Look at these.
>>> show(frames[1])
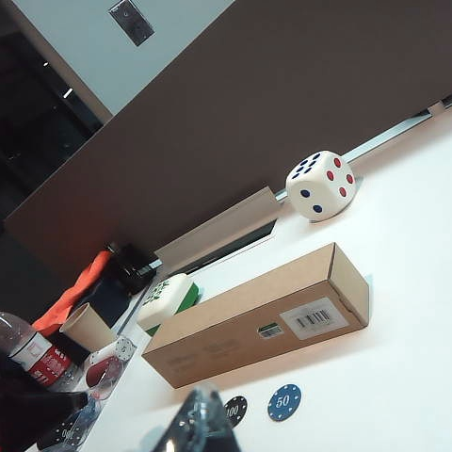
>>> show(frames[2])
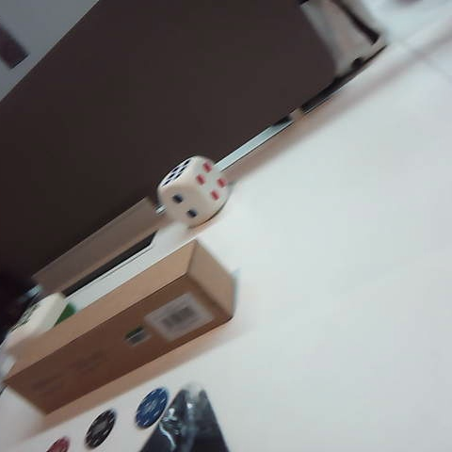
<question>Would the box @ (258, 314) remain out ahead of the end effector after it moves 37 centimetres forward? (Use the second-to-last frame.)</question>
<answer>no</answer>
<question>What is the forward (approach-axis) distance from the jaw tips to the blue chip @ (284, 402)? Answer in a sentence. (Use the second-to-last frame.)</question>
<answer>Moving straight along its axis, the tool tip reaches the level of the blue chip @ (284, 402) after 20.0 centimetres.</answer>
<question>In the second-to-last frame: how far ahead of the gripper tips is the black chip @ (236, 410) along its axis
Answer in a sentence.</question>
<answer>In the gripper's forward direction, the gap from the tips to the black chip @ (236, 410) measures 22.0 centimetres.</answer>
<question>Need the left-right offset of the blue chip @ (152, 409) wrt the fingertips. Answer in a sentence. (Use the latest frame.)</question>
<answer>The lateral offset of the blue chip @ (152, 409) from the gripper fingertips is 6.6 centimetres left.</answer>
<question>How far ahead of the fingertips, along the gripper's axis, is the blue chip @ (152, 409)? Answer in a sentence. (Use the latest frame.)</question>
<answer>Moving straight along its axis, the tool tip reaches the level of the blue chip @ (152, 409) after 17.8 centimetres.</answer>
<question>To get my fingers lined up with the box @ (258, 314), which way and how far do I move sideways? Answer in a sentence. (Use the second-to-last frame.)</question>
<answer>The left/right displacement of the box @ (258, 314) relative to the tool tip is 1.8 centimetres right.</answer>
